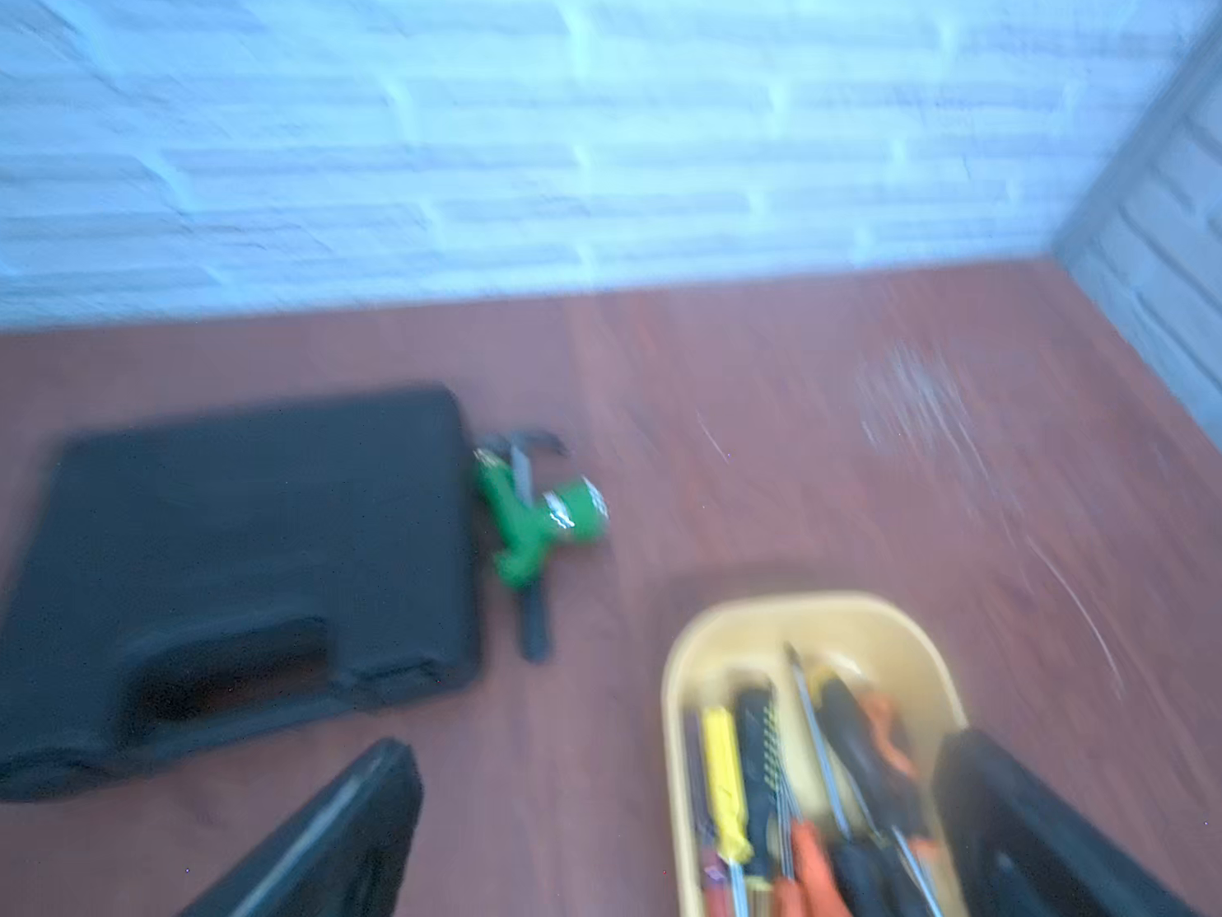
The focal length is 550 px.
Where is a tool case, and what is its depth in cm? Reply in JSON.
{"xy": [243, 592], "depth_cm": 30.5}
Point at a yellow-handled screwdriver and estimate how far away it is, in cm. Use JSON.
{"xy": [725, 795], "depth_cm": 30.5}
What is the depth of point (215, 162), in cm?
44.2
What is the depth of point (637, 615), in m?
0.379
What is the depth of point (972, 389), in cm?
52.7
